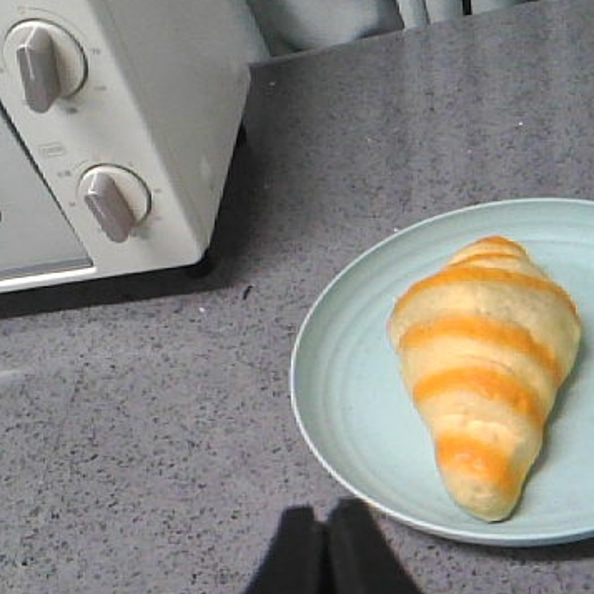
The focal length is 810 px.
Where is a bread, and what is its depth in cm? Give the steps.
Location: (485, 335)
Edges: (416, 409), (577, 345)
Apparent span = sqrt((577 - 416)^2 + (409 - 345)^2) = 173 px
Physical span ≈ 7.5 cm
Depth = focal length * physical span / apparent span = 810 * 7.5 / 173 = 35.1 cm
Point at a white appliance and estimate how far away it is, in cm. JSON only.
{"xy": [15, 123], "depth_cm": 40.3}
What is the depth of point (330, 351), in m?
0.398
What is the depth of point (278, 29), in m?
0.713
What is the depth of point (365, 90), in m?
0.609
